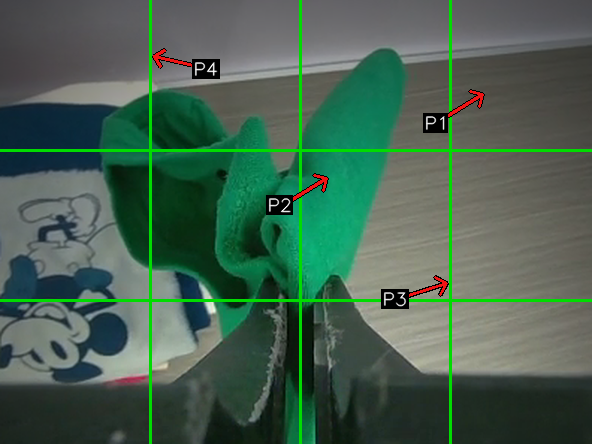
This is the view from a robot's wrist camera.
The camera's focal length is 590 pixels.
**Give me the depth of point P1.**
664 mm

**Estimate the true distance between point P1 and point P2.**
570 mm

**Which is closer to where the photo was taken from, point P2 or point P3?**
point P2

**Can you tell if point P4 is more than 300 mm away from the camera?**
yes

